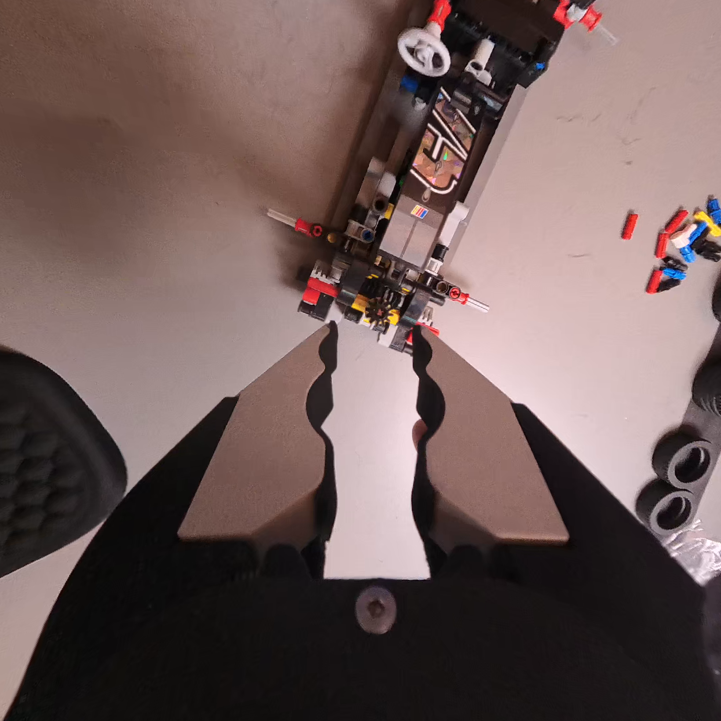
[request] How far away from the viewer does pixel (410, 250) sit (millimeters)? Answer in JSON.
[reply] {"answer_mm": 160}
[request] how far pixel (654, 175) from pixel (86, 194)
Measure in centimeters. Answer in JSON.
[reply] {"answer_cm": 32.9}
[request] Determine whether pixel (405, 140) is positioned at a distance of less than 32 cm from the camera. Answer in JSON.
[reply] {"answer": true}
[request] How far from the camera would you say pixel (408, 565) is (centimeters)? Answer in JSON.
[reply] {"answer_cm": 27.7}
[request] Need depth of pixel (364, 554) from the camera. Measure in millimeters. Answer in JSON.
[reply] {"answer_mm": 271}
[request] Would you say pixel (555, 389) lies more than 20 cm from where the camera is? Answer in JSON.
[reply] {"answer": true}
